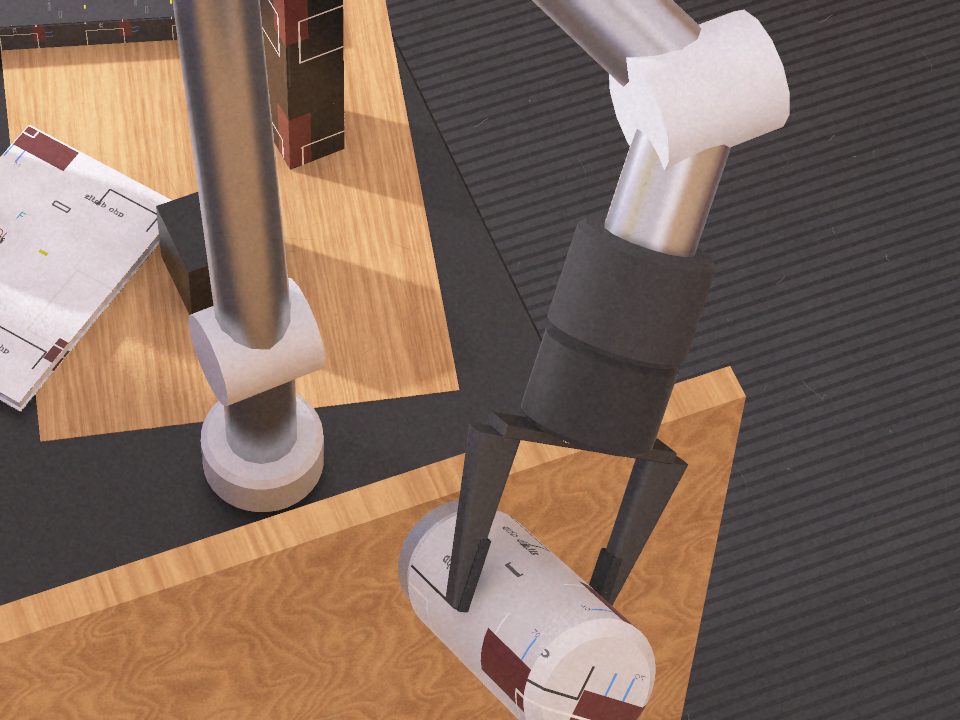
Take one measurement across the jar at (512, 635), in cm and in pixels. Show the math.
Real span ≈ 6.5 cm
Edge pixels: (476, 676), (572, 570)
Span in the image = √((572 − 476)² + (676 − 570)²) = 143 px
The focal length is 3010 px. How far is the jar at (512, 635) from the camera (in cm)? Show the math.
Depth = focal length × real span ÷ span in the image = 3010 × 6.5 ÷ 143 = 136.8 cm
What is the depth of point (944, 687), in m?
2.49
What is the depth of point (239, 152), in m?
1.56
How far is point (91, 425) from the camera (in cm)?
183.6
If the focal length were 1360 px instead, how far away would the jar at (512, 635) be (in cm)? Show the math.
Depth = focal length × real span ÷ span in the image = 1360 × 6.5 ÷ 143 = 61.8 cm
